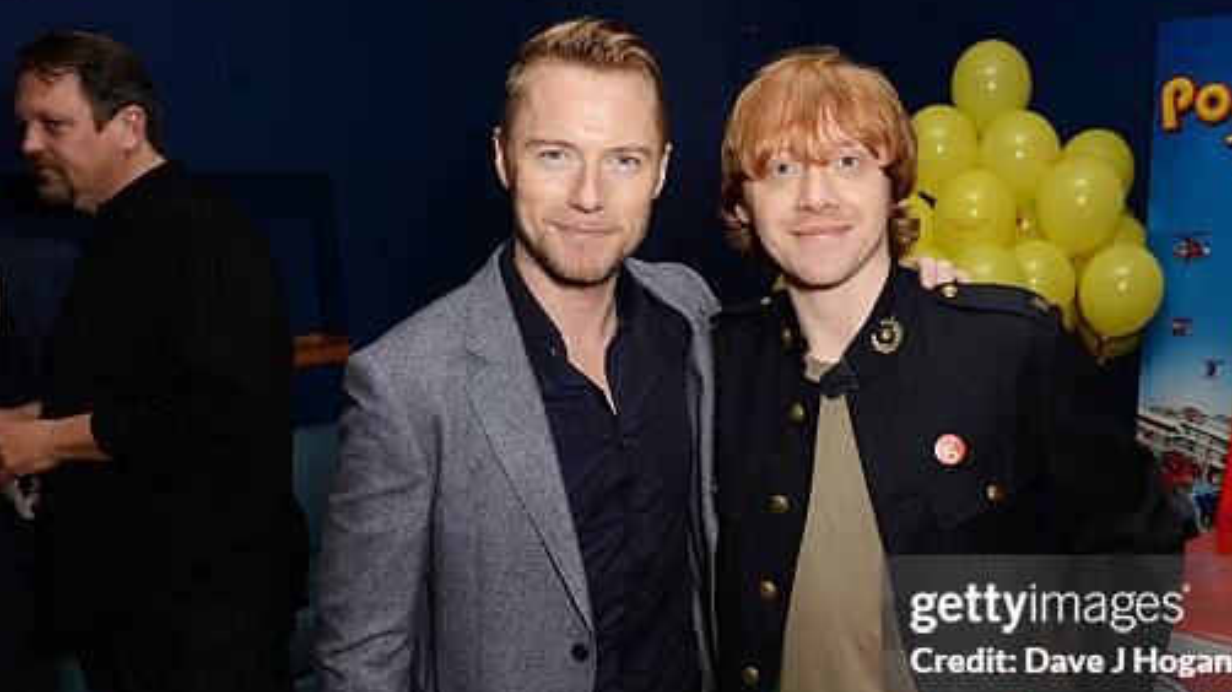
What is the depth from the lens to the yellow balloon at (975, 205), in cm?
280.9
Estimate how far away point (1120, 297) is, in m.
2.803
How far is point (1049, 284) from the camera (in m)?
2.756
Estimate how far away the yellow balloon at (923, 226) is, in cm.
290.8
